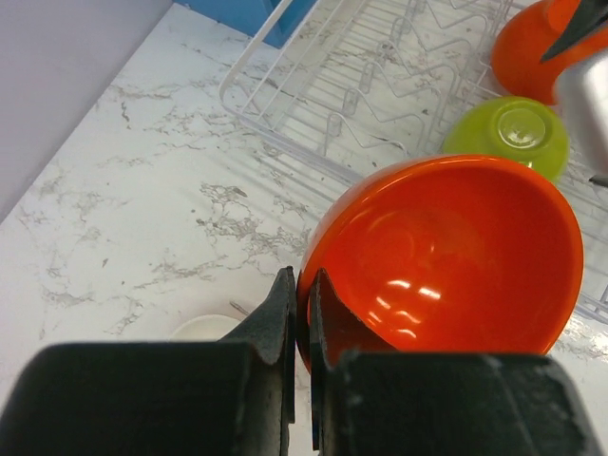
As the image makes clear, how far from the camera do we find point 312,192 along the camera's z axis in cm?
42.2

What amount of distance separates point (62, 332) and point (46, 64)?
324 millimetres

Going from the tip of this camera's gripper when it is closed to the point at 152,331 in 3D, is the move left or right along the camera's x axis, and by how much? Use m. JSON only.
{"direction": "left", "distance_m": 0.174}

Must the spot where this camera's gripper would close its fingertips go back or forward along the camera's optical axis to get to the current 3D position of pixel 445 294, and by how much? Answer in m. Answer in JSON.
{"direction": "forward", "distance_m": 0.030}

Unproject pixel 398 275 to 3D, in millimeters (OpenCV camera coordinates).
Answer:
(43, 22, 180)

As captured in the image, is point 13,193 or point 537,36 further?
point 13,193

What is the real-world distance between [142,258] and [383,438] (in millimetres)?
459

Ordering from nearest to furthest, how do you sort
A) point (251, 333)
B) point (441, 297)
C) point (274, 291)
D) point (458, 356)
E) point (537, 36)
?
point (458, 356)
point (251, 333)
point (274, 291)
point (441, 297)
point (537, 36)

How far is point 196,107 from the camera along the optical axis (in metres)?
0.48

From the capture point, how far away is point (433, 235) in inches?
6.88

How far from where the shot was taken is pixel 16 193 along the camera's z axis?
497mm

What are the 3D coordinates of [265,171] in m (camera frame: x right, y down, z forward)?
(-0.052, -0.068, 0.439)

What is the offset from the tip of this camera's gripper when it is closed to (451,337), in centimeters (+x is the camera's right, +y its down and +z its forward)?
(6.9, 3.3, 2.7)

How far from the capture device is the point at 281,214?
422 millimetres

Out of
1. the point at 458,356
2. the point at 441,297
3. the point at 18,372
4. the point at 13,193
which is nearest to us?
the point at 458,356

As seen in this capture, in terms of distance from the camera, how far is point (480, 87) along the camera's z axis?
41.4 centimetres

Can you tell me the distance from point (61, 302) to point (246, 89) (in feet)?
1.14

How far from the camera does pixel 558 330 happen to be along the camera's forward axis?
0.15 metres

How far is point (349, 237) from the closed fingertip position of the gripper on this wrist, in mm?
31

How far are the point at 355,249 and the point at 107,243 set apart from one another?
390 millimetres

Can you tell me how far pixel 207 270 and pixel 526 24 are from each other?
41.0cm

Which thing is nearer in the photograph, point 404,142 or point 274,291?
point 274,291

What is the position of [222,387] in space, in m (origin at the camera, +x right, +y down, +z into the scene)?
(-0.008, 0.014, 0.033)

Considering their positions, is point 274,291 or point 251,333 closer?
point 251,333

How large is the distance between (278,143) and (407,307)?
309mm

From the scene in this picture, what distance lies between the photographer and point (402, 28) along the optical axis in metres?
0.46

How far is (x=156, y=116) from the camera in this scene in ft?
1.61
